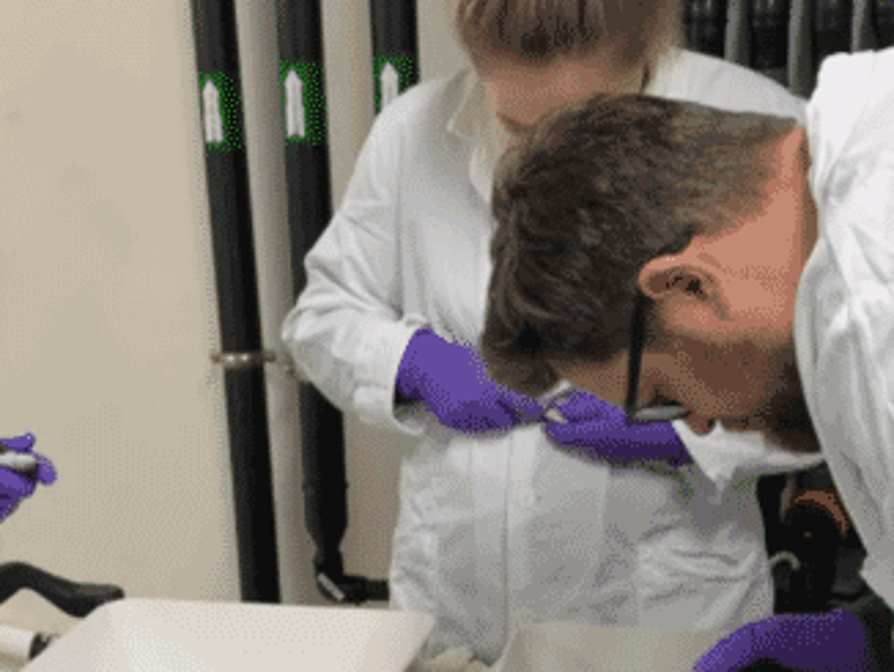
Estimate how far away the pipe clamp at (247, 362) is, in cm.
210.2
